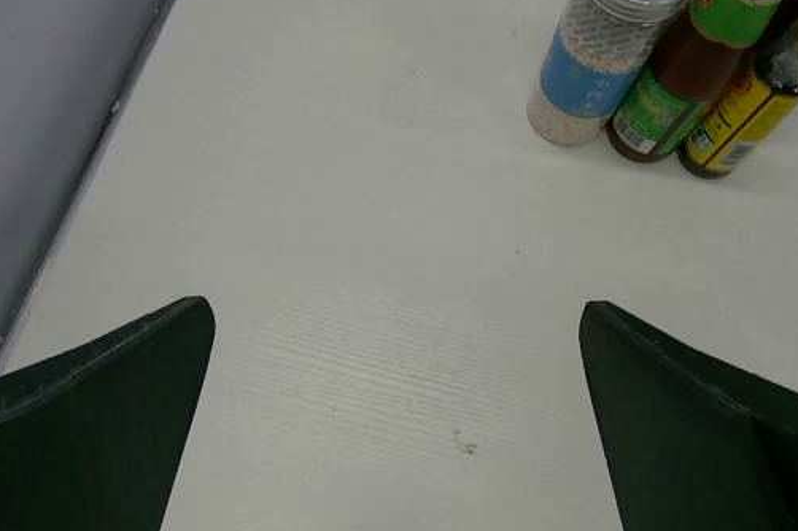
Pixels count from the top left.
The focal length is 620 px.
<question>What distance along the pointing axis separates the jaws from the silver-topped cylinder near [604, 38] in cm?</question>
<answer>21.6</answer>
<question>In this wrist-cam shot, is the silver-topped cylinder near [604, 38] right of the fingers?</question>
<answer>Yes.</answer>
